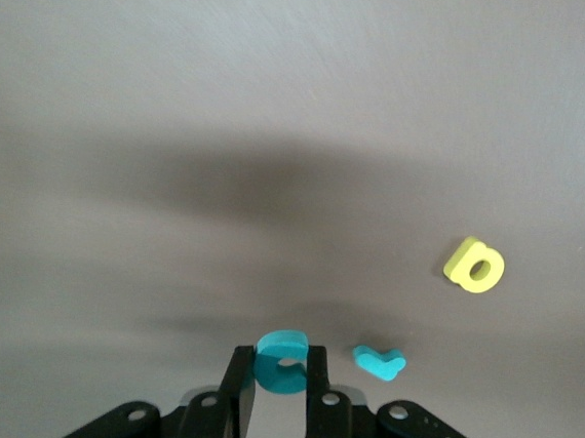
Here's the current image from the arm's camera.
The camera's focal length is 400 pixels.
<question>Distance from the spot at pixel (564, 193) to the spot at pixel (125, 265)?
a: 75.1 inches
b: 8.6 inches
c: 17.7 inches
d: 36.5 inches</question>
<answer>b</answer>
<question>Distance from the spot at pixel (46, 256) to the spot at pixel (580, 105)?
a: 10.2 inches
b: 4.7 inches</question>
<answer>a</answer>
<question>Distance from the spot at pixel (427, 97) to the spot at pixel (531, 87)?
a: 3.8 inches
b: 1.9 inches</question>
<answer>b</answer>
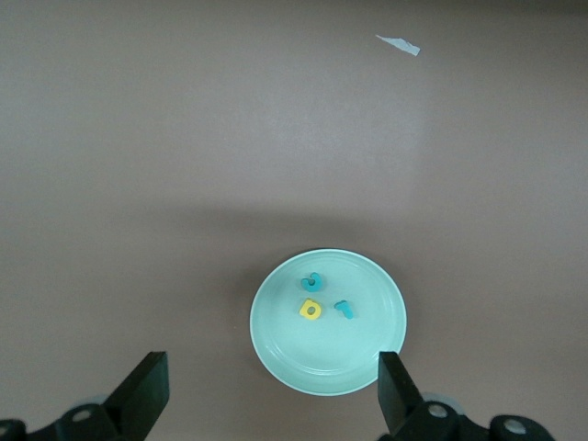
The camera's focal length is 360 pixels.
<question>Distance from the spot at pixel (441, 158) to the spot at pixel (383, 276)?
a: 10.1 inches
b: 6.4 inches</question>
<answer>b</answer>
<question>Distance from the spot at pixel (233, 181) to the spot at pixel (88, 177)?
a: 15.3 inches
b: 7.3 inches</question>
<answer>b</answer>
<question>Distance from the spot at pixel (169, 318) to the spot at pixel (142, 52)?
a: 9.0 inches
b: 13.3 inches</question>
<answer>b</answer>
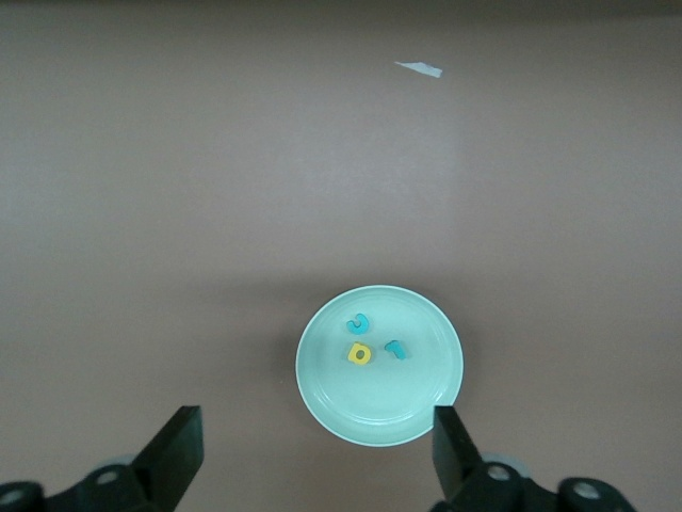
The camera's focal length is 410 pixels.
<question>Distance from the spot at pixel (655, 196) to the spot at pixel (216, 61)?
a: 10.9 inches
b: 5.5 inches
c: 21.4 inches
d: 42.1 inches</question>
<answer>c</answer>
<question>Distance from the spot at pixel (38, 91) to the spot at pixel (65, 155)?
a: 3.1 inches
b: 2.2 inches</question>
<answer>a</answer>
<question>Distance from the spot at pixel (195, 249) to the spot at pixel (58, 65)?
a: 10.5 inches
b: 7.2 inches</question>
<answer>a</answer>
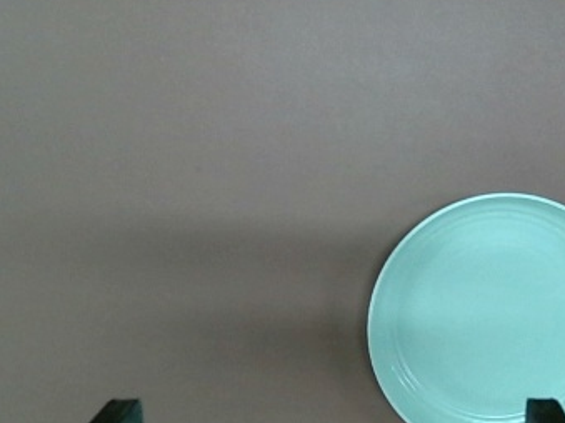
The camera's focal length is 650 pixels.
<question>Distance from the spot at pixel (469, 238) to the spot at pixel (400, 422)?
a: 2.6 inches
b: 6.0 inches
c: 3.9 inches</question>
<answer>b</answer>
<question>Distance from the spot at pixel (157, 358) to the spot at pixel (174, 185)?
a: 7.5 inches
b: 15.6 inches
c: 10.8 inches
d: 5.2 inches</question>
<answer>d</answer>
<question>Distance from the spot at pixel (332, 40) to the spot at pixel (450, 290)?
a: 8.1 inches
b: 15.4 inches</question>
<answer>a</answer>
